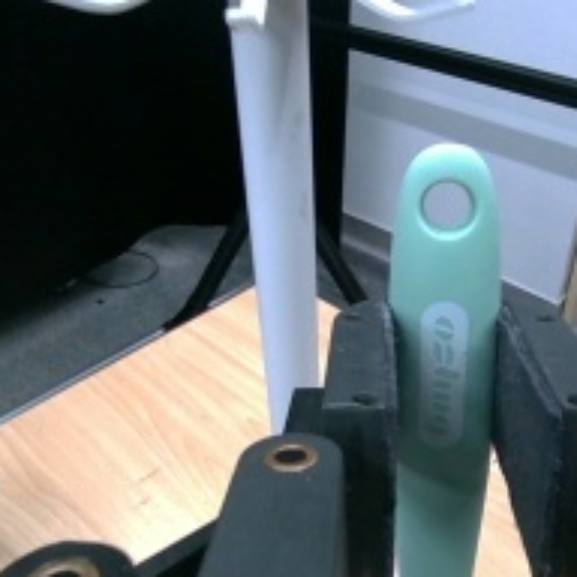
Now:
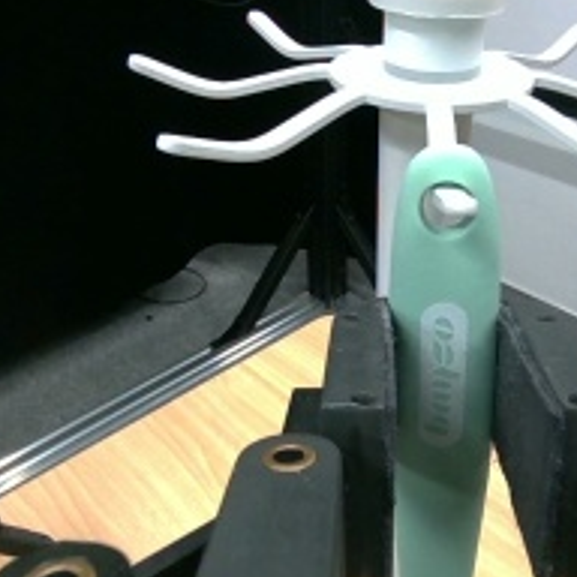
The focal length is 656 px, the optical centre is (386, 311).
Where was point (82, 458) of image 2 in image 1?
[24, 418]
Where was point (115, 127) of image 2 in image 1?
[57, 106]
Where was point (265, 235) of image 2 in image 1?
[217, 217]
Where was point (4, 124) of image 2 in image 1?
out of view
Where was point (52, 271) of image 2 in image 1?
out of view
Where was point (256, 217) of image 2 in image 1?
[207, 199]
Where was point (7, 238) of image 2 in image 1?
out of view
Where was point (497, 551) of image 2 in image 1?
hidden
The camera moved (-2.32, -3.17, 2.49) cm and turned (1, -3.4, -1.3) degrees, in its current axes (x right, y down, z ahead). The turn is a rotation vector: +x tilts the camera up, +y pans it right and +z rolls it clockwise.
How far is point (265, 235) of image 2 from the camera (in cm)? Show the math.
In image 1: (217, 217)
Lens distortion: small
Corrected for the turn = (217, 217) rotated by (-1, 3.4, 1.3) degrees = (260, 227)
Disparity in y = 227 − 235 = -8 px, too small to triangulate
Depth by eye ≈ 196.7 cm
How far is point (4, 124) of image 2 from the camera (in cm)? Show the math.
In image 1: out of view, so can't triangulate
Depth by eye ≈ 126.2 cm
